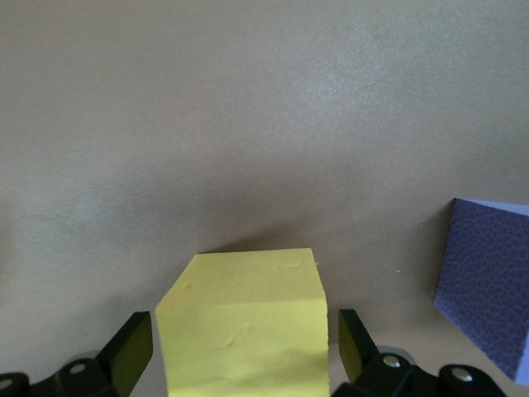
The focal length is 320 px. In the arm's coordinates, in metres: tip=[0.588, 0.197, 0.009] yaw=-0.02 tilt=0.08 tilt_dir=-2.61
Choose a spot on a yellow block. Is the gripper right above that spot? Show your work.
Yellow block: at (244, 332)
Going straight down, the gripper lands at: (245, 316)
Gap right in the picture ≈ 0.006 m
Gap up in the picture ≈ 0.022 m (measured parallel to the ground, though from here the point appears below the landing spot)
Picture right, in the arm's axes = (cos(yaw), sin(yaw)) = (cos(-0.02), sin(-0.02)) = (1.000, -0.020)
Picture up, in the arm's axes = (-sin(yaw), cos(yaw)) = (0.020, 1.000)
Move = gap right × picture right + gap up × picture up = 0.006 × (1.000, -0.020) + 0.022 × (0.020, 1.000) = (0.006, 0.022) m
Goal = tip + move = (0.588, 0.197) + (0.006, 0.022) = (0.594, 0.219) m
Length of the move = √(0.006² + 0.022²) = 0.023 m
Lined up (within 0.02 m)? 0.023 ≥ 0.02, so no
